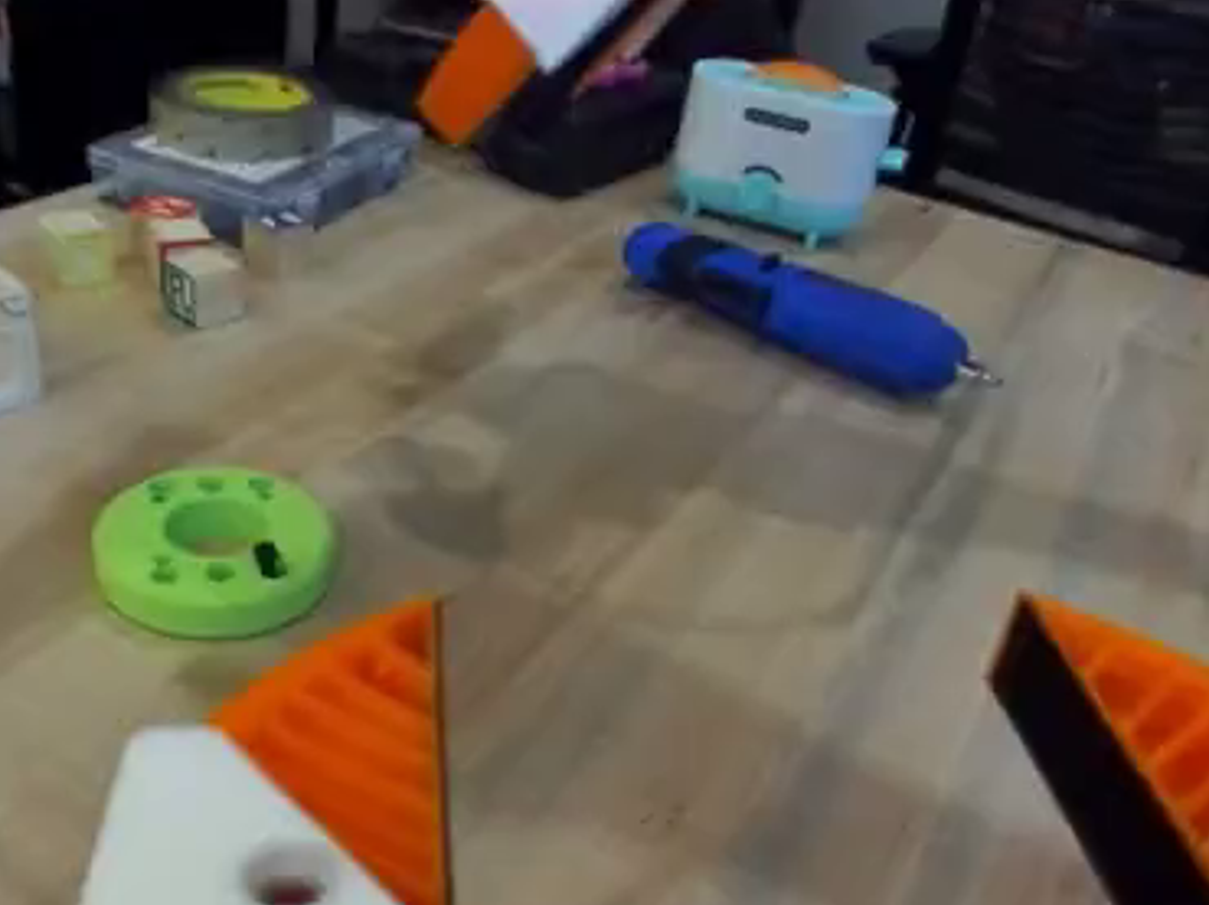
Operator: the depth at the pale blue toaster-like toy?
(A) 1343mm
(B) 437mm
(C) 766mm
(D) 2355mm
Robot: C
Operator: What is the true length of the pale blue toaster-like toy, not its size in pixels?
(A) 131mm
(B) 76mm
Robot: A
